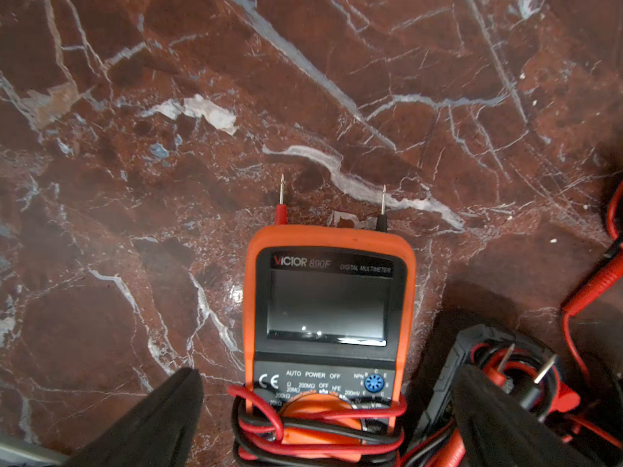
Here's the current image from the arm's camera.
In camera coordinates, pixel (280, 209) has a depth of 15 cm.
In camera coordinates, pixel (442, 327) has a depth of 15 cm.
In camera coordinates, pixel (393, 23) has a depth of 14 cm.
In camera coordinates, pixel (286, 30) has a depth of 15 cm.
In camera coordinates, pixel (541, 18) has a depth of 14 cm.
